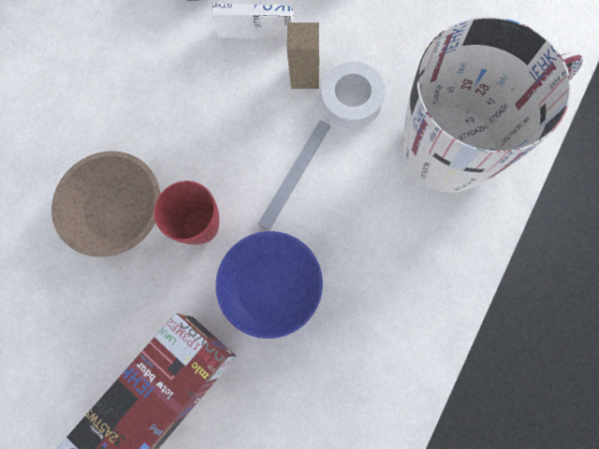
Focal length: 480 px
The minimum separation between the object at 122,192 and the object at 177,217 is 1.0 cm.
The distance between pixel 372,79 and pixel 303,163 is 9.5 cm.
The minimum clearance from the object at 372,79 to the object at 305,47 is 0.4 cm.
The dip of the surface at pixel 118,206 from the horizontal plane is 0 deg.
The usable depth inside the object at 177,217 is 5.1 cm.
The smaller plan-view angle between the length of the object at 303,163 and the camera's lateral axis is 61 deg.
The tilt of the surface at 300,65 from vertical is 0 deg.
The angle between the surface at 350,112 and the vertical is 90 deg.
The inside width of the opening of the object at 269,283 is 8.0 cm.
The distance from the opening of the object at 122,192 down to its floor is 1.9 cm.
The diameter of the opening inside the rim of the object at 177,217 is 4.4 cm.
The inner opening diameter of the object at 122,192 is 8.2 cm.
